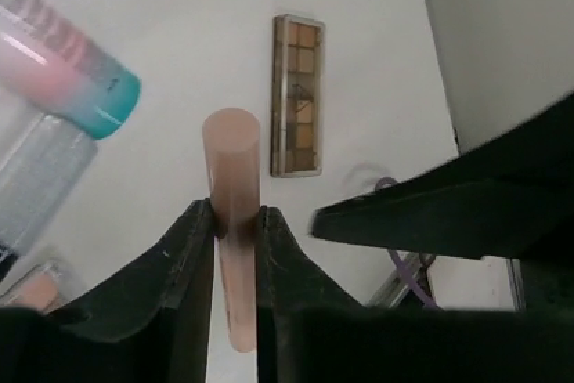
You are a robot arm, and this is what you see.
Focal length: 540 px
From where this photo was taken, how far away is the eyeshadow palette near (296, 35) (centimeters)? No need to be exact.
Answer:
43 cm.
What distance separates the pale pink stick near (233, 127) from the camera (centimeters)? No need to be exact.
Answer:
12 cm.
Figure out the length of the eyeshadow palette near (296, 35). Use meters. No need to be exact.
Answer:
0.13 m.
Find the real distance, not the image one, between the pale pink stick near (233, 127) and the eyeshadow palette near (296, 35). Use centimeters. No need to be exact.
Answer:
33 cm.
